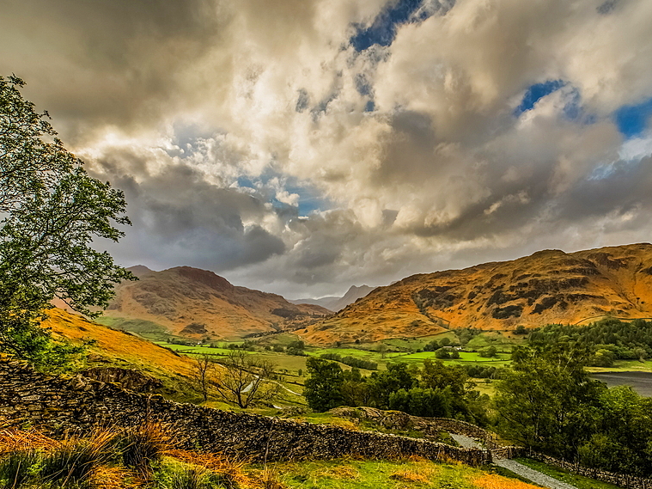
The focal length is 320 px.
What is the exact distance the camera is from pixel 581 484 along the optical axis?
23.5 m

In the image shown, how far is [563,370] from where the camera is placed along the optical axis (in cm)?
3433

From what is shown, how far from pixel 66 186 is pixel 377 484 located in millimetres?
18631

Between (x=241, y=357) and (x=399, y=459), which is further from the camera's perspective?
(x=241, y=357)

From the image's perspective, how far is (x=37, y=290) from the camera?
1502cm

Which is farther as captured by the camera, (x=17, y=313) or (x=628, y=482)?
(x=628, y=482)

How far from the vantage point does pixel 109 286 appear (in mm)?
16615

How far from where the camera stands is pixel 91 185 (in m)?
16.2

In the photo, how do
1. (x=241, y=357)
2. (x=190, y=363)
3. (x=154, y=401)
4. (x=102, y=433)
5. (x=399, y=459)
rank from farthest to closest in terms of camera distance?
1. (x=190, y=363)
2. (x=241, y=357)
3. (x=399, y=459)
4. (x=154, y=401)
5. (x=102, y=433)

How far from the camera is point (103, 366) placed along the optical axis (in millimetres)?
29306

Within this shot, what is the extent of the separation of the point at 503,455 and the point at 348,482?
31.2 meters

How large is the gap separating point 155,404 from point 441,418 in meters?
41.8

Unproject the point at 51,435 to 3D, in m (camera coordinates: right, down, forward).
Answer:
(-6.02, 4.30, 7.54)

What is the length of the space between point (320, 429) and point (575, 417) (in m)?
34.9

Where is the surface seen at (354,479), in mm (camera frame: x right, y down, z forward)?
(1165, 8772, 11345)

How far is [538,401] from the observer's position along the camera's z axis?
35719 mm

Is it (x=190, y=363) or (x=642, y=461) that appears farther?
(x=190, y=363)

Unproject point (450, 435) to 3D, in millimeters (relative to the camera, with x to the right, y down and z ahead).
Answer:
(15992, 24153, 37432)

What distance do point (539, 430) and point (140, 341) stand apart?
2941 inches

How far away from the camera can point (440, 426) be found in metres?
38.8

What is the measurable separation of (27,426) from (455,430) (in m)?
44.4

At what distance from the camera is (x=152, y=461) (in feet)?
23.3

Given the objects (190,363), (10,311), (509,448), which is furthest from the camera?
(190,363)
